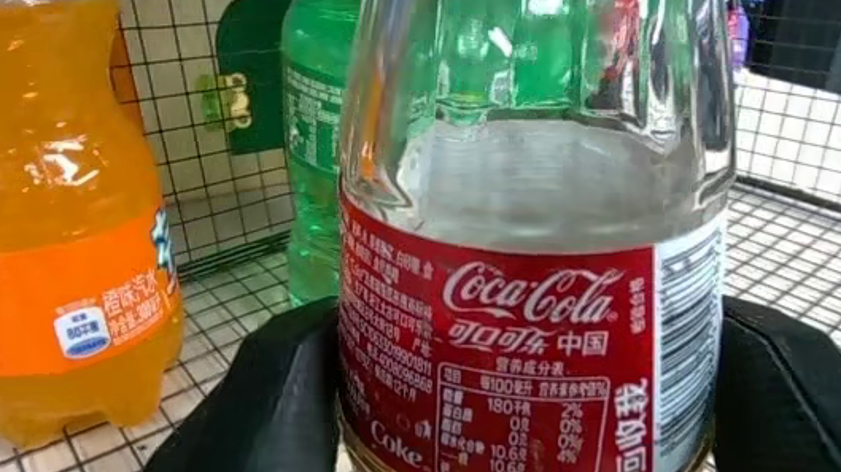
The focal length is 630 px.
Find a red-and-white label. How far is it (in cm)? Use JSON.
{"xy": [527, 383], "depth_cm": 6.6}
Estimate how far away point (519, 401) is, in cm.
6.7
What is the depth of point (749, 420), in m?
0.076
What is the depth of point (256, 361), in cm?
7.9
